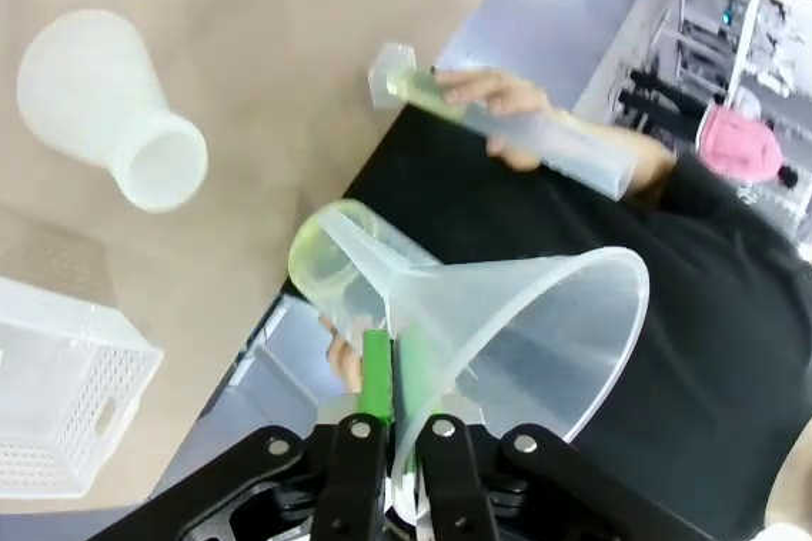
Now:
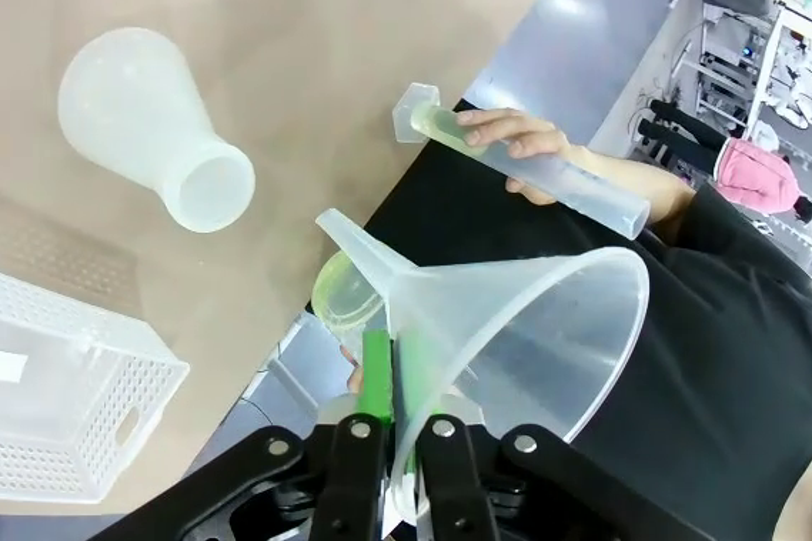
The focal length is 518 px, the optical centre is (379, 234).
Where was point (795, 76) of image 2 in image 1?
[775, 43]
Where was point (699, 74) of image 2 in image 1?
[679, 43]
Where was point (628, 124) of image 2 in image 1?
[608, 95]
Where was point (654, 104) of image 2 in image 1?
[634, 74]
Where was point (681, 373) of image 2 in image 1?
[667, 339]
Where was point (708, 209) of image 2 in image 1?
[691, 176]
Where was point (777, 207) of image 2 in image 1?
[760, 174]
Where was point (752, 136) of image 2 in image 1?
[734, 103]
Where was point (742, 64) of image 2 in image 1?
[722, 32]
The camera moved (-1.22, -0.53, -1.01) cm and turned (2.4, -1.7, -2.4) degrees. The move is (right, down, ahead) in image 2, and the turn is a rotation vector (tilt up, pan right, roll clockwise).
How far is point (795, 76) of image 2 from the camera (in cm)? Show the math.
In image 1: (775, 43)
Lens distortion: too large to triangulate
Depth by eye ≈ 342.7 cm
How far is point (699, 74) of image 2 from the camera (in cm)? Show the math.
In image 1: (679, 43)
Lens distortion: too large to triangulate
Depth by eye ≈ 456.6 cm
